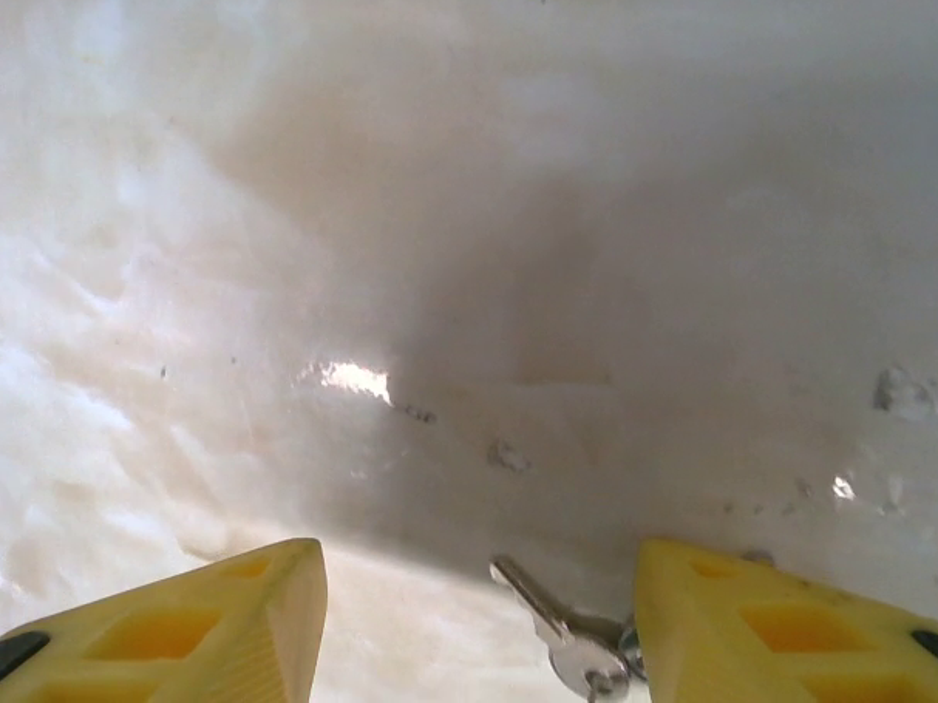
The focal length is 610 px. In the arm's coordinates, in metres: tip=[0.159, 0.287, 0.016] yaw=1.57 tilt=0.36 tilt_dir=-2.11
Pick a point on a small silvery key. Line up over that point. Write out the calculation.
Small silvery key: at (557, 629)
Where the gripper would land: (495, 537)
Offset right in the picture ≈ 0.011 m
Offset up in the picture ≈ -0.015 m
Picture right, in the arm's axes = (cos(yaw), sin(yaw)) = (cos(1.57), sin(1.57)) = (0.001, 1.000)
Picture up, in the arm's axes = (-sin(yaw), cos(yaw)) = (-1.000, 0.001)
Move = offset right × picture right + offset up × picture up = 0.011 × (0.001, 1.000) + (-0.015) × (-1.000, 0.001) = (0.015, 0.011) m
New position = tip + move = (0.159, 0.287) + (0.015, 0.011) = (0.174, 0.298) m
Length of the move = √(0.015² + 0.011²) = 0.019 m
Lined up before the move (within 0.02 m)? 0.019 < 0.02, so yes
